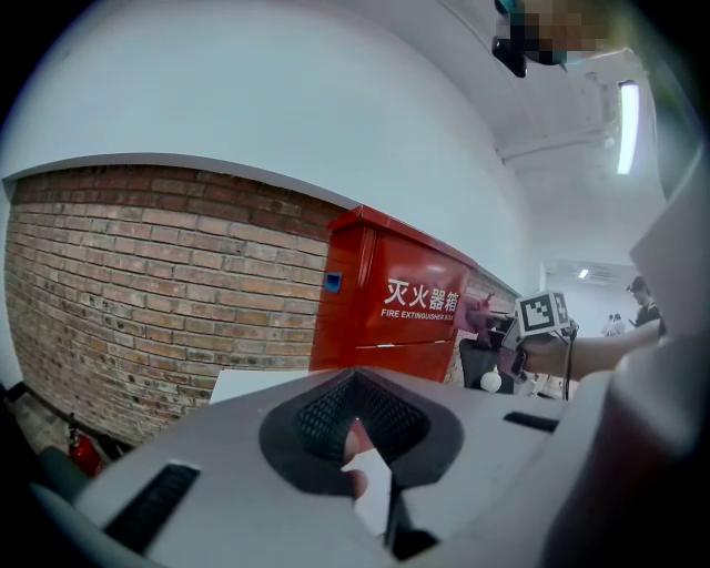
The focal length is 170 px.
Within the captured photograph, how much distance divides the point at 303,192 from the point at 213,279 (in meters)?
0.431

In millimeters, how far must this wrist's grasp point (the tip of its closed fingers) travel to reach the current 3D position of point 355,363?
175

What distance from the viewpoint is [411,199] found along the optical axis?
2.125 ft

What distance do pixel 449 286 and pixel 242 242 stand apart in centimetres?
64.0

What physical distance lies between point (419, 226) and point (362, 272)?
22.34 inches

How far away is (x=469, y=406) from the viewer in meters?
0.055

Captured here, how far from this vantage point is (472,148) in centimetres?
89.0

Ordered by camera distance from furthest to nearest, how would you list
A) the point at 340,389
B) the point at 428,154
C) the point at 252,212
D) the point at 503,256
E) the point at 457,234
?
the point at 503,256 → the point at 457,234 → the point at 428,154 → the point at 252,212 → the point at 340,389

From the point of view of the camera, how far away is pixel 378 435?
3.09 inches

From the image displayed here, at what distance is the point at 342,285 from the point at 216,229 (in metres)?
0.512

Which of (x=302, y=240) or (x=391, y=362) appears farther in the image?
(x=302, y=240)

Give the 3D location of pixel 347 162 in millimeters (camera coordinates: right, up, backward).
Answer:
(-18, 424, -501)

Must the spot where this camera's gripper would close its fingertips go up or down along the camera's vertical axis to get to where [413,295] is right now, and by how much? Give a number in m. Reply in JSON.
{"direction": "up", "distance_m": 0.035}

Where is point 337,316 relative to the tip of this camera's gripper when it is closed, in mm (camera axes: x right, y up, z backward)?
(-35, -2, -185)

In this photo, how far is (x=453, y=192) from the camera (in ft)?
2.591

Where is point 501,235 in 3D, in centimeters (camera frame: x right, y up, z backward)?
(137.9, 46.4, -122.1)

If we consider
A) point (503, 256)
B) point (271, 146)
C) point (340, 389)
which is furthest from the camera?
point (503, 256)

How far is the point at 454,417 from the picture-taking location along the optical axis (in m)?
0.050

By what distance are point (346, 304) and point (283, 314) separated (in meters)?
0.423

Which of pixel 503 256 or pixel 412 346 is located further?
pixel 503 256

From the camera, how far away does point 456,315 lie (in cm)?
36.3

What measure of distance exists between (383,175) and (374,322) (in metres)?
0.573

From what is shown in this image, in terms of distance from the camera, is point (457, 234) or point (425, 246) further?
point (457, 234)

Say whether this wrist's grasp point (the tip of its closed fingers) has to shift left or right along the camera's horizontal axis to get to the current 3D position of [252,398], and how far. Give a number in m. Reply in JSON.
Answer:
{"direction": "left", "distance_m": 0.056}

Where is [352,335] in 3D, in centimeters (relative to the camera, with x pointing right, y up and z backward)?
(-0.1, -7.9, -25.9)

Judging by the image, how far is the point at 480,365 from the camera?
0.991 m

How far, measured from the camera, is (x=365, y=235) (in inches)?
9.93
